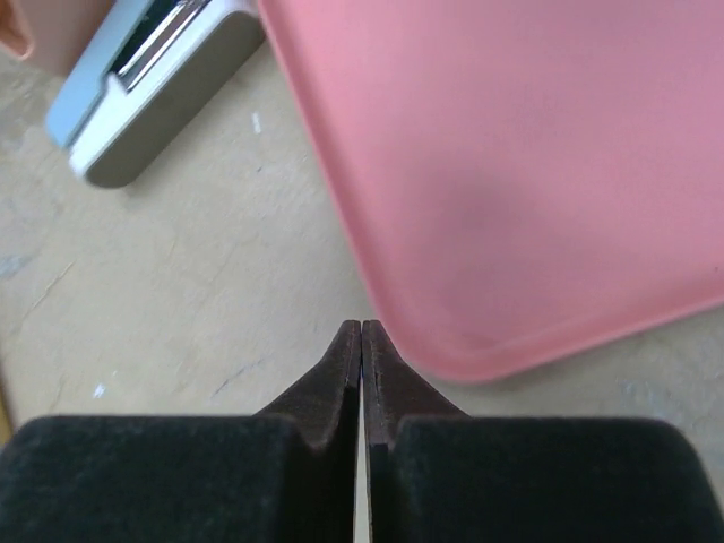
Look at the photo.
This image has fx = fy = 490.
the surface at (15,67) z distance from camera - 0.258 m
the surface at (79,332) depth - 0.245 m
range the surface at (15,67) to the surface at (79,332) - 0.144 m
